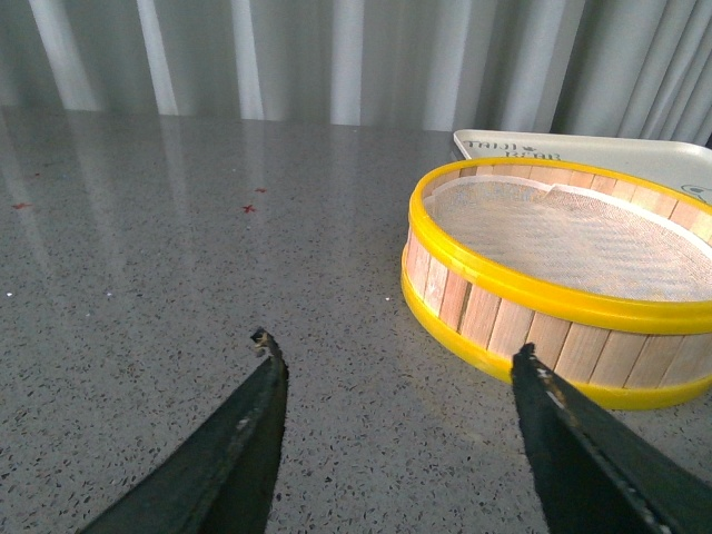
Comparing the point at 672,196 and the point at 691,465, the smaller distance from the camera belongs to the point at 691,465.
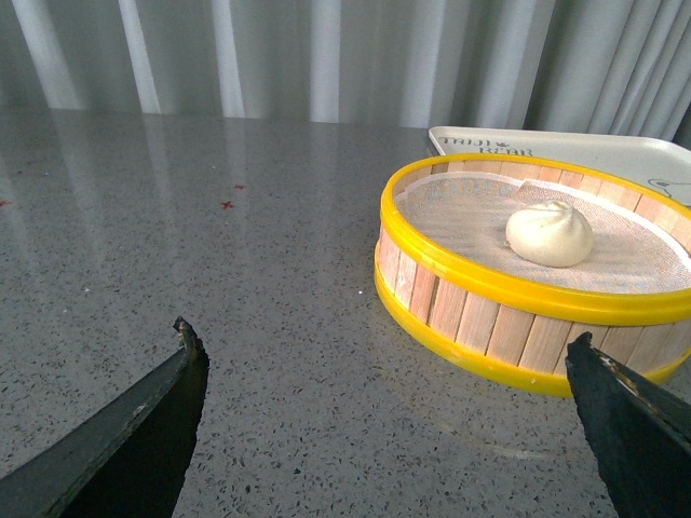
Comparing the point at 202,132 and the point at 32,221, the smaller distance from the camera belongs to the point at 32,221.
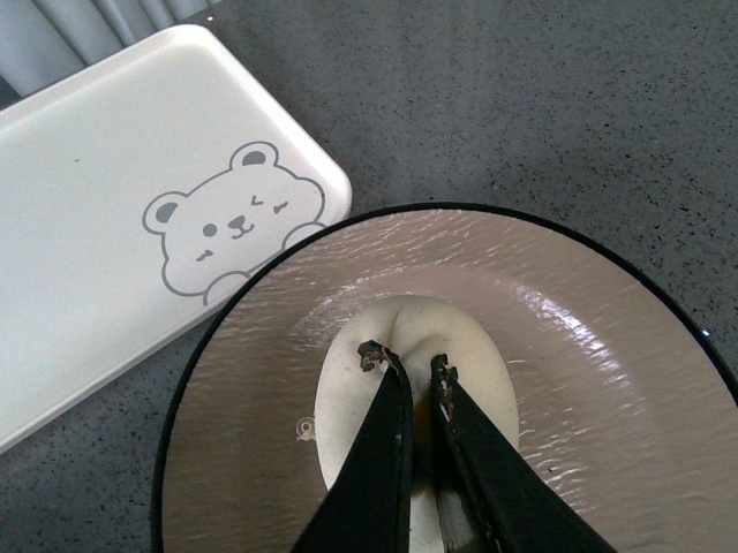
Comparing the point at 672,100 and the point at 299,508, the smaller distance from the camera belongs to the point at 299,508.
